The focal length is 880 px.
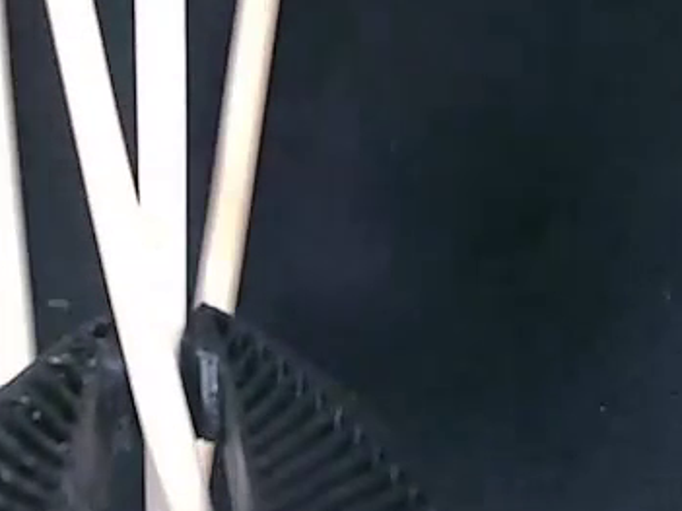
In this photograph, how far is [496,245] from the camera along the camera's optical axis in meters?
0.178

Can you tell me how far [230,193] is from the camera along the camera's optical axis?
0.156 metres

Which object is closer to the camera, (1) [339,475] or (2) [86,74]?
(1) [339,475]

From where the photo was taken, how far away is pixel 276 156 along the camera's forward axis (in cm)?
15.9

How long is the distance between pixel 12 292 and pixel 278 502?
0.075m

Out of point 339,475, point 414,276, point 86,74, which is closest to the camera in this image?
point 339,475

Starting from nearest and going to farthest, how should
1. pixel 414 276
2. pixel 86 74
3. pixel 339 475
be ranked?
pixel 339 475
pixel 86 74
pixel 414 276

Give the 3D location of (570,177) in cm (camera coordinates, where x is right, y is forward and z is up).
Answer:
(4.4, 18.0, 1.5)

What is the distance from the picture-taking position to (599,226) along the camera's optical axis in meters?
0.185

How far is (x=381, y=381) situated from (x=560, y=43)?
0.240 feet

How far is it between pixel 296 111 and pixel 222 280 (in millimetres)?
33

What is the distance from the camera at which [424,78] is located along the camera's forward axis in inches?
6.51

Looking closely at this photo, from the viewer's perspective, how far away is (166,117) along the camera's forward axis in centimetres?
14.6

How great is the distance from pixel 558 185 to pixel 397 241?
1.37 inches

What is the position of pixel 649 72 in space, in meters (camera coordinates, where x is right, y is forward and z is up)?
(0.060, 0.181, 0.036)

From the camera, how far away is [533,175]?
177 mm

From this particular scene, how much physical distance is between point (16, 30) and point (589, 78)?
108 millimetres

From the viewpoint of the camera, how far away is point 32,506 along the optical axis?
0.296 ft

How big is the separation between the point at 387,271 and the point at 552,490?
6.2 cm

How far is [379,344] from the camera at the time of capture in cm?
17.4

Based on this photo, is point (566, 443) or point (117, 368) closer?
point (117, 368)

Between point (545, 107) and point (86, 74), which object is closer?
point (86, 74)

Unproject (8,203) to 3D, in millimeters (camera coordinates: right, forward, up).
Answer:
(-56, 143, 9)
